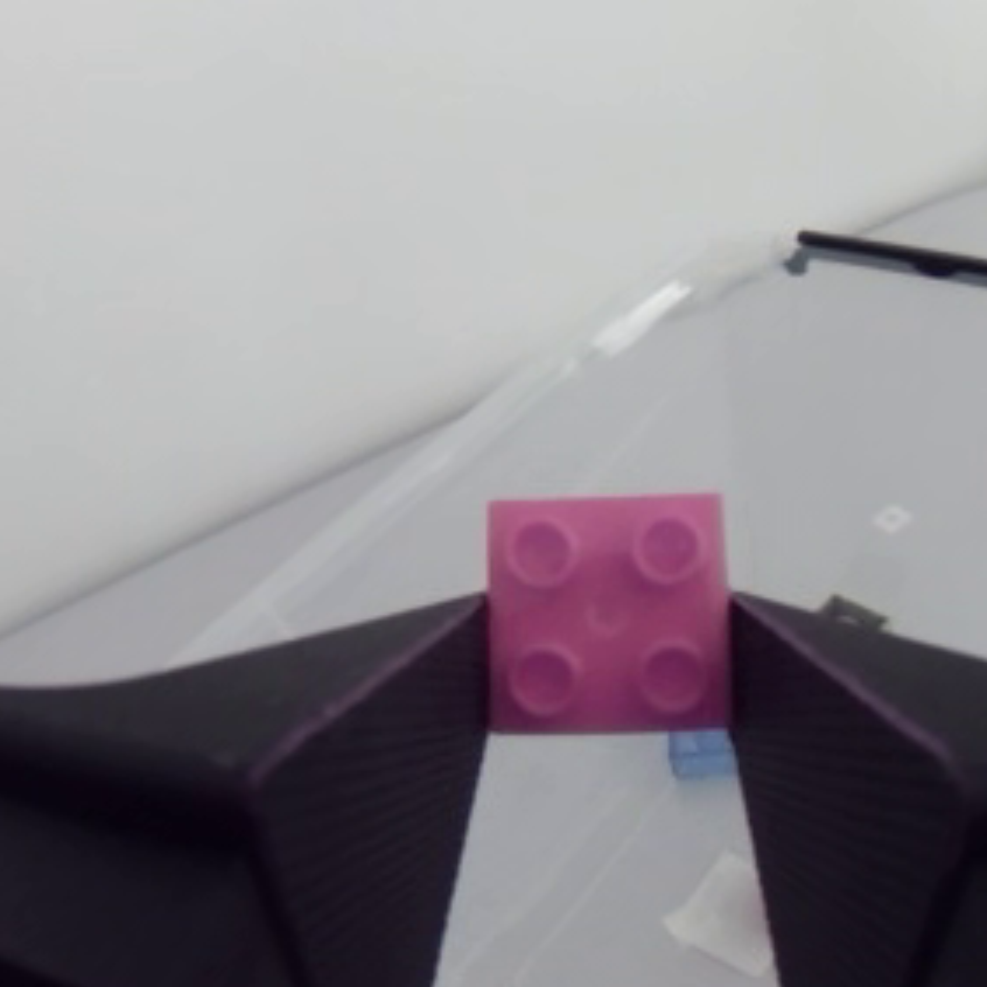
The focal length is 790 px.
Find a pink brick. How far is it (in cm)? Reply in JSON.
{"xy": [607, 568], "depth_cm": 9.7}
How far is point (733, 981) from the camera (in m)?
0.22
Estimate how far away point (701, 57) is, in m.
0.54
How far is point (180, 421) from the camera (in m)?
0.45
